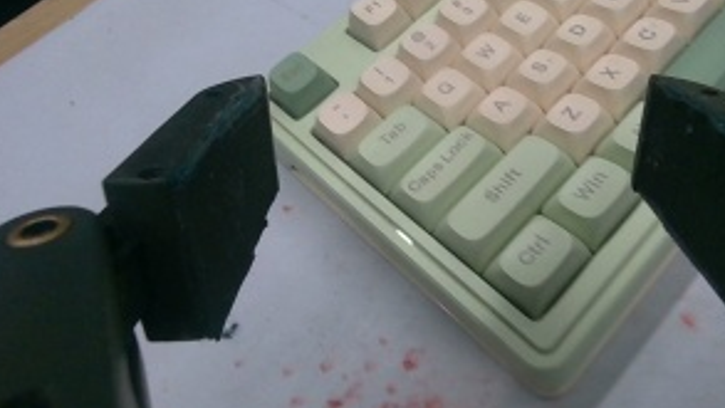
Query: Is the 1 cm finger gap too small to fit the Ctrl key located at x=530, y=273?
Result: yep
Query: Does the Ctrl key have to shift right or left so it's in the horizontal middle of the photo?
Result: left
